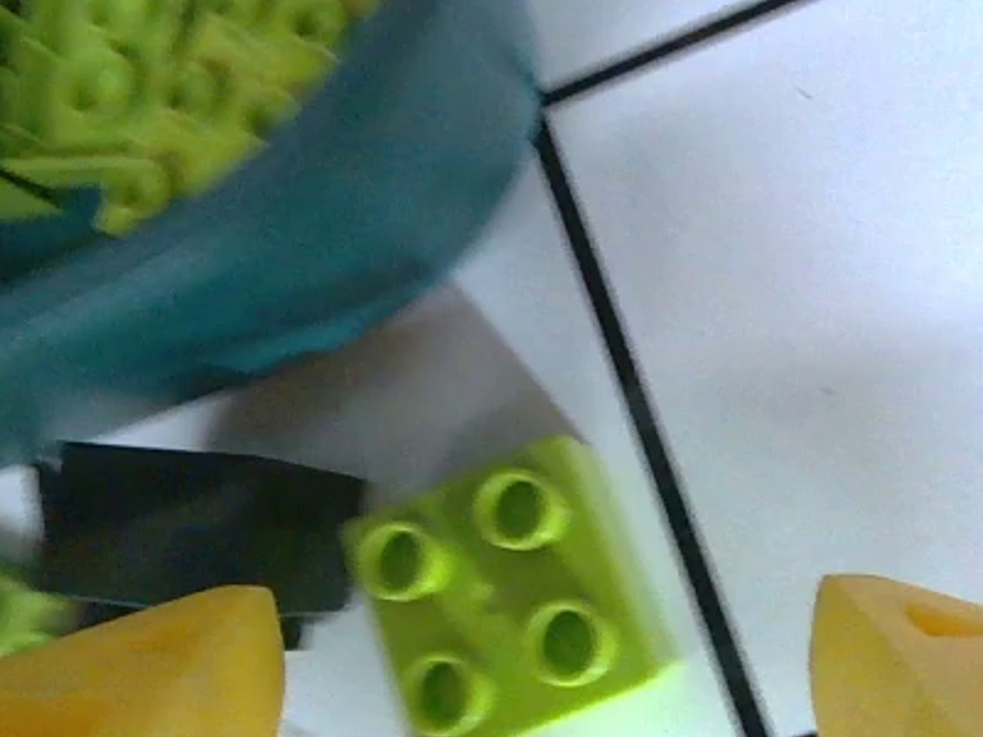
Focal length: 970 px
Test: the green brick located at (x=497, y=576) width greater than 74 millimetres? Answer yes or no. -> no
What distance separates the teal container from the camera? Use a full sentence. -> The teal container appears at a camera distance of 94 millimetres.
